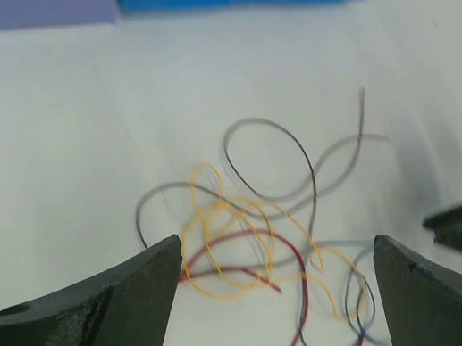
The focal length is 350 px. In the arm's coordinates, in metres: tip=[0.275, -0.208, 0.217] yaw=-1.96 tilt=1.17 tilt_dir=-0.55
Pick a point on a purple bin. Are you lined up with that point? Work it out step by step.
Purple bin: at (20, 6)
Where the gripper would land, going straight down: (205, 272)
Error right in the picture ≈ -0.178 m
Error up in the picture ≈ 0.226 m
Picture right, in the arm's axes = (cos(yaw), sin(yaw)) = (cos(-1.96), sin(-1.96)) = (-0.379, -0.925)
Picture up, in the arm's axes = (-sin(yaw), cos(yaw)) = (0.925, -0.379)
Move = error right · picture right + error up · picture up = -0.178 · (-0.379, -0.925) + 0.226 · (0.925, -0.379) = (0.277, 0.079) m
Target = tip + move = (0.275, -0.208) + (0.277, 0.079) = (0.552, -0.129) m
Length of the move = √(0.277² + 0.079²) = 0.288 m
Lined up (within 0.02 m)? 0.288 ≥ 0.02, so no
